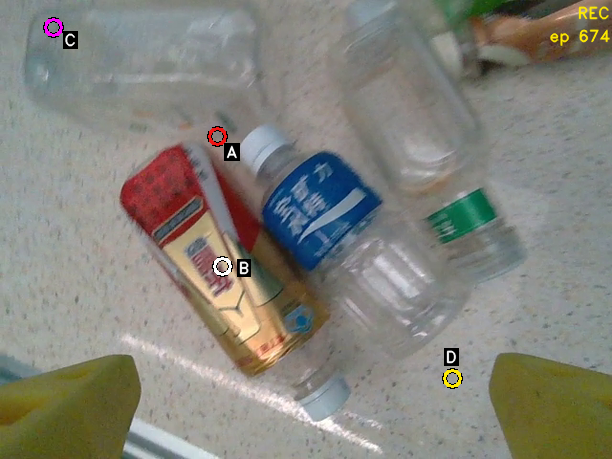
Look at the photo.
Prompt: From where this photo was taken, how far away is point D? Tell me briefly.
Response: 10 inches or so.

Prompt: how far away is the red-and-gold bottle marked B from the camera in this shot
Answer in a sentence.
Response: The depth is 8 inches.

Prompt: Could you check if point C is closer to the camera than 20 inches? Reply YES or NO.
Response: YES

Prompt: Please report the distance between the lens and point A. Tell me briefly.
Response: Roughly 11 inches.

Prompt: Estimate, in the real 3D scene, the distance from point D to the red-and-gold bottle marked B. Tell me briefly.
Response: Somewhere around 7 inches.

